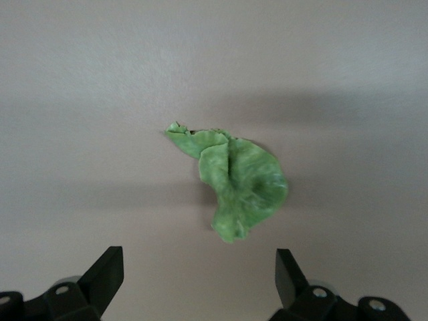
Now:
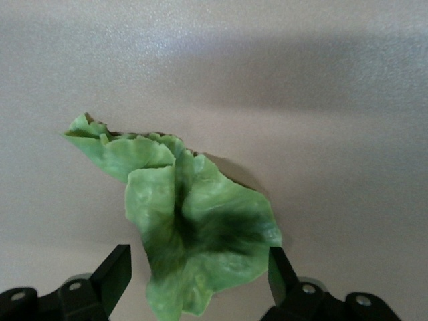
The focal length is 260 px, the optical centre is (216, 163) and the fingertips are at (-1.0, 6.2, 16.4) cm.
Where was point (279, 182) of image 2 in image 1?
[283, 150]
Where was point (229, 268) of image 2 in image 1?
[258, 207]
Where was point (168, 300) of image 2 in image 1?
[228, 223]
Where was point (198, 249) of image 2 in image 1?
[240, 195]
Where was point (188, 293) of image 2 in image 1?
[236, 225]
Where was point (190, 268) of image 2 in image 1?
[236, 208]
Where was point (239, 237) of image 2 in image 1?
[263, 186]
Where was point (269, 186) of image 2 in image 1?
[277, 153]
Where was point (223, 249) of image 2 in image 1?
[254, 195]
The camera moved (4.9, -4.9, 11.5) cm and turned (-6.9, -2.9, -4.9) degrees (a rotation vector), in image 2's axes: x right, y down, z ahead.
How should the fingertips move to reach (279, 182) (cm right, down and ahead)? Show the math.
Same point in image 1: (283, 150)
Lens distortion: small
Without the rotation = (283, 150) rotated by (6.9, 2.9, 4.9) degrees = (300, 124)
Disparity in y = 124 - 182 = -58 px
Pixels from centre = 124 - 163 = -39 px
Depth = (focal length * move down - pixels from centre * move ahead) / disparity = (260 * (-4.9) - (-39) * 11.5) / (-58) = (-1274 - (-448.5)) / (-58) = -825.5 / (-58) = 14.2 cm
Right of the camera = (x - centre x) * depth / focal length = (279 - 216) * 14.2 / 260 = 3.4 cm
Down from the camera = (y - centre y) * depth / focal length = (182 - 163) * 14.2 / 260 = 1.0 cm
From the fingertips = (right, down, depth) - fingertips = (3.4, 1.0, 14.2) - (-1.0, 6.2, 16.4) = (4.4, -5.2, -2.2) cm
Between the fingers? no
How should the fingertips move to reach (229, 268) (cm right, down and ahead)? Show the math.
Same point in image 1: (258, 207)
Lens distortion: small
Without the rotation = (258, 207) rotated by (6.9, 2.9, 4.9) degrees = (268, 180)
Disparity in y = 180 - 268 = -88 px
Pixels from centre = 180 - 163 = 17 px
Depth = (focal length * move down - pixels from centre * move ahead) / disparity = (260 * (-4.9) - 17 * 11.5) / (-88) = (-1274 - 195.5) / (-88) = -1469.5 / (-88) = 16.7 cm
Right of the camera = (x - centre x) * depth / focal length = (229 - 216) * 16.7 / 260 = 0.8 cm
Down from the camera = (y - centre y) * depth / focal length = (268 - 163) * 16.7 / 260 = 6.7 cm
From the fingertips = (right, down, depth) - fingertips = (0.8, 6.7, 16.7) - (-1.0, 6.2, 16.4) = (1.8, 0.5, 0.3) cm
Between the fingers? yes
